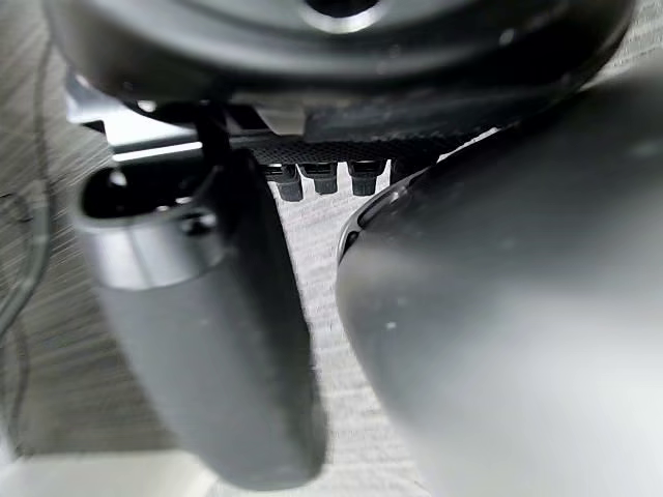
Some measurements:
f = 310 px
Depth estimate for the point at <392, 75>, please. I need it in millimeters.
46 mm.

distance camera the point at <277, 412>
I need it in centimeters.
7.2 cm.

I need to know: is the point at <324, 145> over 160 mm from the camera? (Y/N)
N.

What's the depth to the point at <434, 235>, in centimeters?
6.2 cm.

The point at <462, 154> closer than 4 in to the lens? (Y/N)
Y.

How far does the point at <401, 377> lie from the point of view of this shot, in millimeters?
62 mm.

